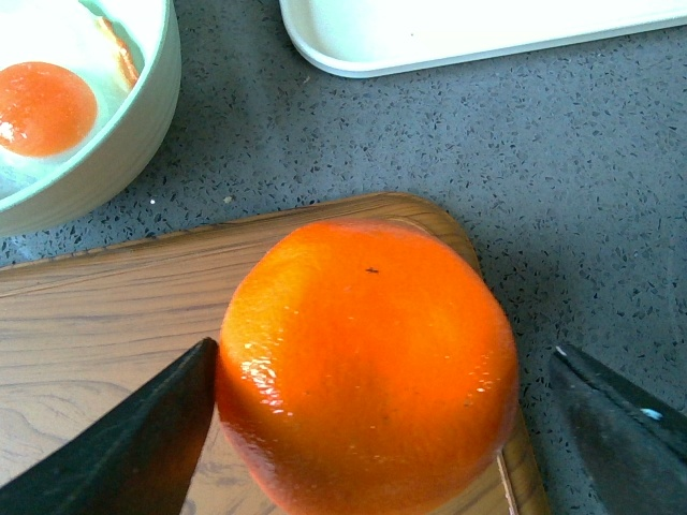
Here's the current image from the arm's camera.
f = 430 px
Compared with the fingertips, the wooden cutting board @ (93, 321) sits off to the side by 98 mm left.
The approach depth from the fingertips to the wooden cutting board is about 44 mm.
